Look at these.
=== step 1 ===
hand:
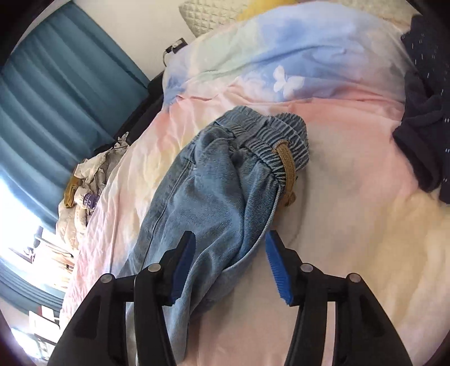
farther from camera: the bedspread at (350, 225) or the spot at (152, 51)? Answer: Of the bedspread at (350, 225) and the spot at (152, 51), the camera is farther from the spot at (152, 51).
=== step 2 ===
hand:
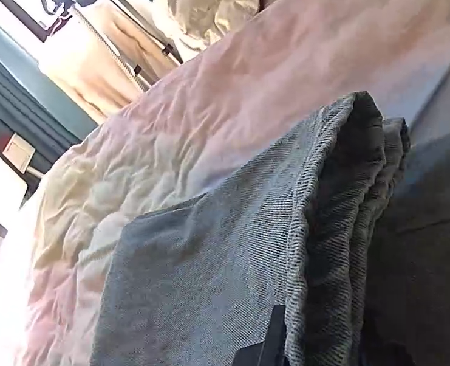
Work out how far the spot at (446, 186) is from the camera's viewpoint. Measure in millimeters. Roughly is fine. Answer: From the viewpoint of this photo, the spot at (446, 186) is 177 mm away.
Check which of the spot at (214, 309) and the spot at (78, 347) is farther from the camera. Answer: Of the spot at (214, 309) and the spot at (78, 347), the camera is farther from the spot at (78, 347).
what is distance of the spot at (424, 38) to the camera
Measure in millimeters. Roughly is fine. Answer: The camera sees the spot at (424, 38) at a depth of 283 mm.
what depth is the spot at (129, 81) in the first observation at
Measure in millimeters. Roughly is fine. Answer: Measured from the camera, the spot at (129, 81) in the first observation is 1273 mm away.
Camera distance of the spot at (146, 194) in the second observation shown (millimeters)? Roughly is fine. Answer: The spot at (146, 194) in the second observation shown appears at a camera distance of 462 mm.
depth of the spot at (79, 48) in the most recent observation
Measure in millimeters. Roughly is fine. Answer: Seen from the camera, the spot at (79, 48) in the most recent observation lies at a depth of 1309 mm.
